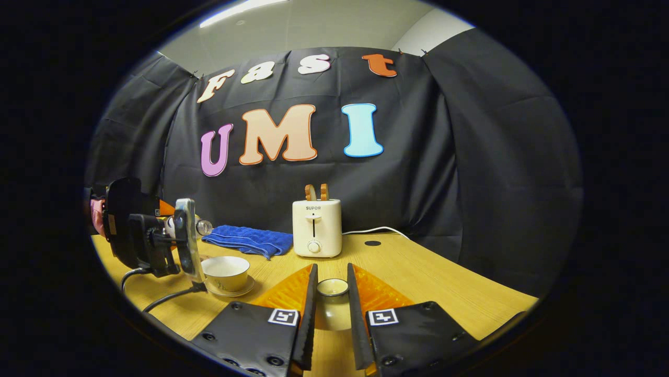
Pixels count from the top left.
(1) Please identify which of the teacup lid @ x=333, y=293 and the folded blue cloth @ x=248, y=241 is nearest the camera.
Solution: teacup lid
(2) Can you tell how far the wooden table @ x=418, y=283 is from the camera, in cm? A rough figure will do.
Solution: 25
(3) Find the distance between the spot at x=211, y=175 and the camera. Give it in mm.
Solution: 710
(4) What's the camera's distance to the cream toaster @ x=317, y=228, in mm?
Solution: 430
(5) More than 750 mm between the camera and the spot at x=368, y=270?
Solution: no
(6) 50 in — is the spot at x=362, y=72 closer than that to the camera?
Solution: yes
